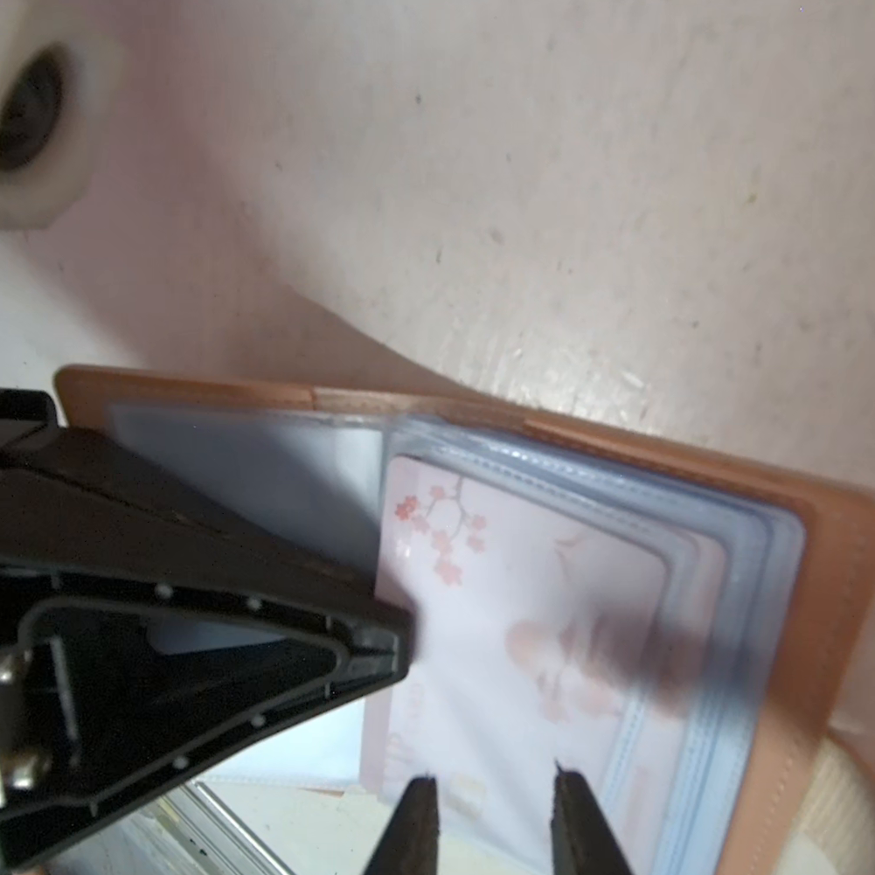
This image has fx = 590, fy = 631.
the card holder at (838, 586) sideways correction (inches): 2.0 right
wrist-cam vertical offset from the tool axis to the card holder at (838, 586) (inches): 1.3 up
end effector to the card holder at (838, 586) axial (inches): 0.5
